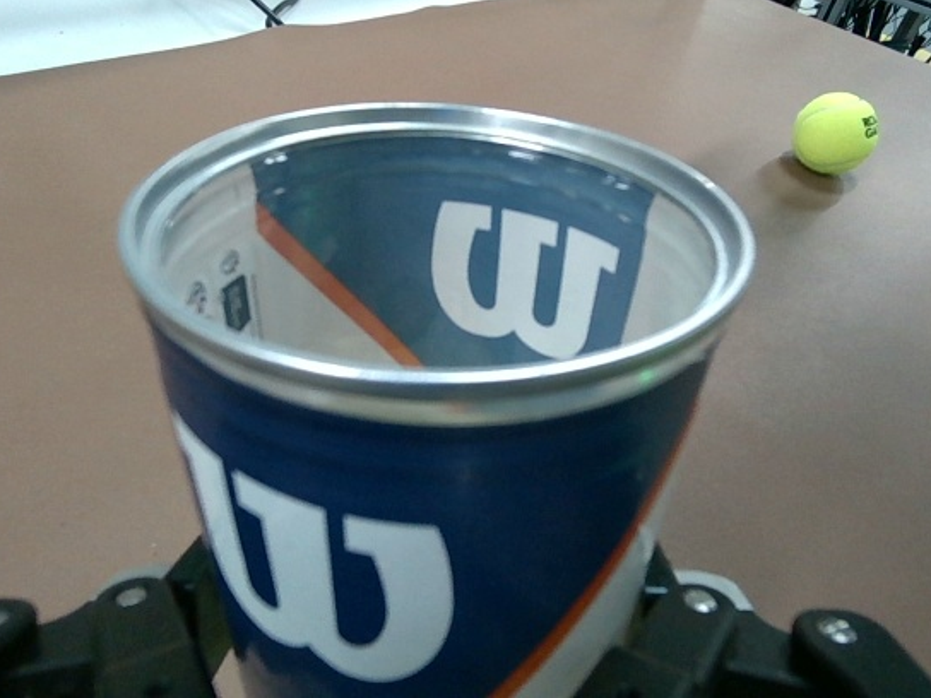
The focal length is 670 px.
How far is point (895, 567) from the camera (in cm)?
29.2
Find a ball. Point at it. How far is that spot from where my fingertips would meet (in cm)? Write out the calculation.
Where the fingertips would meet: at (437, 545), depth ≈ 16.4 cm
Ball: at (834, 134), depth ≈ 54.7 cm
Forward = object depth − fingertip depth = 54.7 − 16.4 = 38.3 cm
Right of the fingertips ≈ 30.5 cm
Down from the fingertips ≈ -19.6 cm
Total distance = √(forward² + right² + down²) = √(38.3² + 30.5² + (-19.6)²) = 52.7 cm
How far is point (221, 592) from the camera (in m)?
0.100
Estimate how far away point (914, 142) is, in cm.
66.0
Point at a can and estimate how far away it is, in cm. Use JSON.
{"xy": [440, 390], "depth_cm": 7.0}
